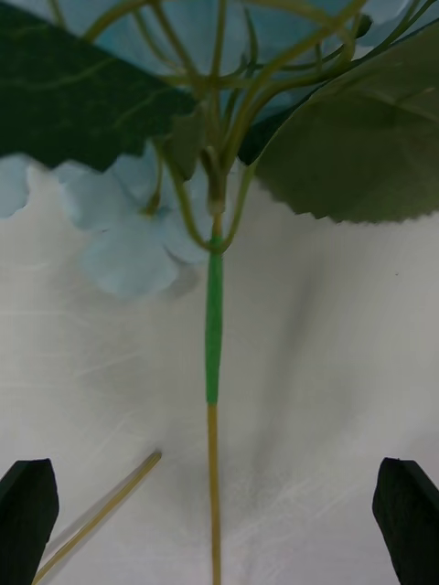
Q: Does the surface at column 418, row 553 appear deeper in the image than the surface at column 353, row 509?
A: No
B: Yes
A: A
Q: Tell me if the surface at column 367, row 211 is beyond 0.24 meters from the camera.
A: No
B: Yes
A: A
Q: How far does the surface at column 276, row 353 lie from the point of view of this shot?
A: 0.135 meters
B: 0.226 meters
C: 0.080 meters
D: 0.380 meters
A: A
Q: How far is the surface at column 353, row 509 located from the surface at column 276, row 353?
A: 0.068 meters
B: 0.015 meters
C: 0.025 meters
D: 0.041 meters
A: A
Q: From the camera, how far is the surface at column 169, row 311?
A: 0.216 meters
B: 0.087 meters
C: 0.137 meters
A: C
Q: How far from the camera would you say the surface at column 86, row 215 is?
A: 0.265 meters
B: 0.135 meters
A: B
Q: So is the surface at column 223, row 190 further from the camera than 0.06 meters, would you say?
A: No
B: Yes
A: B
